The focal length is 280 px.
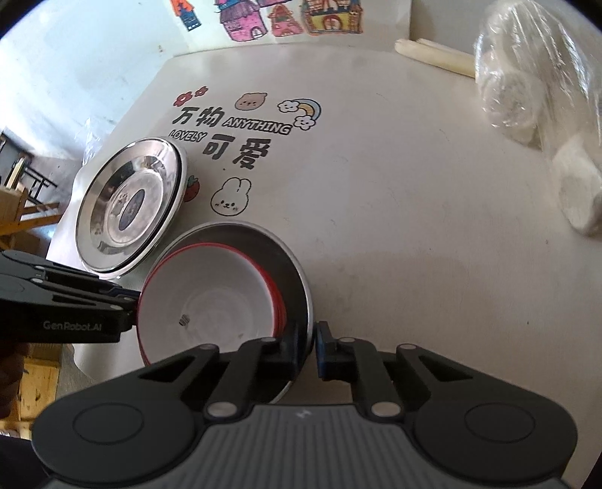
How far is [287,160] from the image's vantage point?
0.799ft

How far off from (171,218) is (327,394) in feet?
0.606

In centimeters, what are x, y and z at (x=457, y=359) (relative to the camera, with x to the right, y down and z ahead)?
(10.4, 6.7, 16.2)

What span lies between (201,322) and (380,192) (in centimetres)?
16.3

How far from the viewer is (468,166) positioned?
0.201 m

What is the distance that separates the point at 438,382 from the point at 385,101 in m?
0.267

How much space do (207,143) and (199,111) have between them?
0.233ft

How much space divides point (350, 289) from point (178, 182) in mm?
176

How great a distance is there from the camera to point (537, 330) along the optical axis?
149 millimetres

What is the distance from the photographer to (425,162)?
212mm

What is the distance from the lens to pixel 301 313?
134mm

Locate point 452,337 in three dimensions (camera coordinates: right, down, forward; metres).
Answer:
(0.101, 0.053, 0.167)

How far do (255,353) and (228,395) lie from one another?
0.088 feet

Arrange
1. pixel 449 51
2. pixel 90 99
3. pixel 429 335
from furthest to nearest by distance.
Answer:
1. pixel 90 99
2. pixel 449 51
3. pixel 429 335

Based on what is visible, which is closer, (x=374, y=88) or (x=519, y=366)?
(x=519, y=366)

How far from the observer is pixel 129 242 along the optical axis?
24.7cm

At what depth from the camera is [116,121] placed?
0.743m

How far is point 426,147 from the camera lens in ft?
0.708

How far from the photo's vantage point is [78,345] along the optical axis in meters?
0.242

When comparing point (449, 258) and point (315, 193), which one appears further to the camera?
point (315, 193)

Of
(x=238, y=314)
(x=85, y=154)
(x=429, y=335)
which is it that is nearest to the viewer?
(x=238, y=314)

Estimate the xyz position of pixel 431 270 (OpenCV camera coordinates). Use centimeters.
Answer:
(9.0, 0.7, 18.5)

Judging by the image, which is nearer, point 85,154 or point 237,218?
point 237,218
